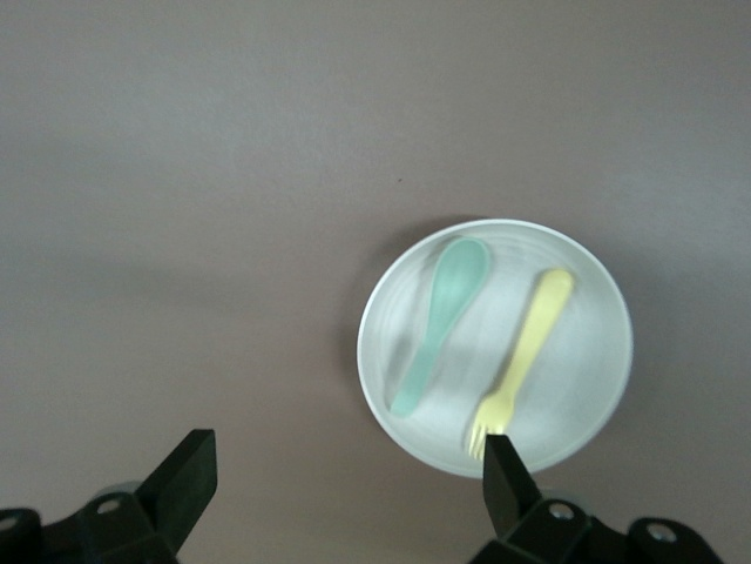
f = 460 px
Operator: From the camera's view, is my hand to the left of the fork at x=494, y=414?
Robot: yes
Operator: OK, so which way does the spoon at x=462, y=267 need to be slid to line up with the gripper, left or right in this view?
Robot: left
Operator: The plate at x=569, y=394 doesn't move. Which direction in the frame, up or down, does the spoon at x=462, y=267 have to travel to reach it?
Robot: down
Operator: Which way in the image, up or down, should the robot move the spoon at x=462, y=267 to put it at the fork at x=494, y=414?
Robot: down
Operator: What horizontal direction in the frame should the plate at x=569, y=394 be shifted so that it lines up with the gripper?
Robot: left
